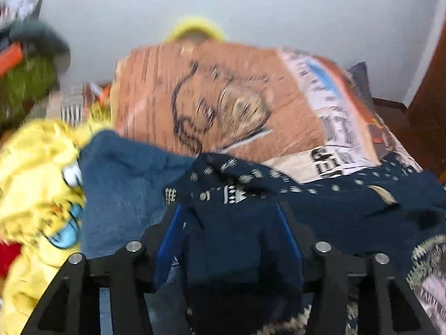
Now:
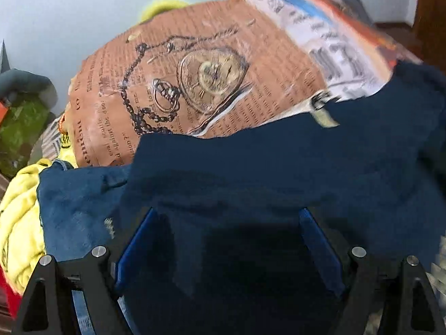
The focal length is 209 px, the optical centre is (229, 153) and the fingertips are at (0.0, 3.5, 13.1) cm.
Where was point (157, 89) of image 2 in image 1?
[201, 106]
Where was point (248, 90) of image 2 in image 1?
[268, 132]
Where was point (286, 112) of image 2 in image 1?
[293, 155]
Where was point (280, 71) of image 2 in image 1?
[295, 125]
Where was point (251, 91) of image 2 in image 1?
[270, 132]
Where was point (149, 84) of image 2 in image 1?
[195, 100]
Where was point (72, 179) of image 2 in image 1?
[139, 150]
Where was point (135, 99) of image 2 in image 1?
[181, 106]
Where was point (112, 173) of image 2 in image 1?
[172, 157]
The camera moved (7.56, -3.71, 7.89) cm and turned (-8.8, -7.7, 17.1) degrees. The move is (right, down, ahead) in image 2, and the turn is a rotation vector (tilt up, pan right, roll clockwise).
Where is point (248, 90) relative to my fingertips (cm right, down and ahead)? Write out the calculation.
Same point in image 1: (268, 132)
Lens distortion: small
Without the rotation = (268, 132) rotated by (8.8, 7.7, -17.1) degrees = (286, 82)
Disparity in x = 286 − 248 = 38 px
Pixels from centre = 286 − 229 = 57 px
Depth = (focal length × move right − pixels from centre × move ahead) / disparity = (209 × 7.56 − 57 × 7.89) / 38 = (1580.04 − 449.73) / 38 = 1130.31 / 38 = 29.7 cm
Right of the camera ≈ 2.8 cm
Down from the camera ≈ -9.2 cm
Offset = (right, down, depth) − fingertips = (2.8, -9.2, 29.7) − (0.0, 3.5, 13.1) = (2.8, -12.7, 16.6) cm
Is that point where the fingertips would close? no
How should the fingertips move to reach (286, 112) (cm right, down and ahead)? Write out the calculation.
Same point in image 1: (293, 155)
Lens distortion: small
Without the rotation = (293, 155) rotated by (8.8, 7.7, -17.1) degrees = (319, 98)
Disparity in x = 319 − 286 = 33 px
Pixels from centre = 319 − 229 = 90 px
Depth = (focal length × move right − pixels from centre × move ahead) / disparity = (209 × 7.56 − 90 × 7.89) / 33 = (1580.04 − 710.1) / 33 = 869.94 / 33 = 26.4 cm
Right of the camera ≈ 7.5 cm
Down from the camera ≈ -5.3 cm
Offset = (right, down, depth) − fingertips = (7.5, -5.3, 26.4) − (0.0, 3.5, 13.1) = (7.5, -8.8, 13.3) cm
Is that point where the fingertips would close? no
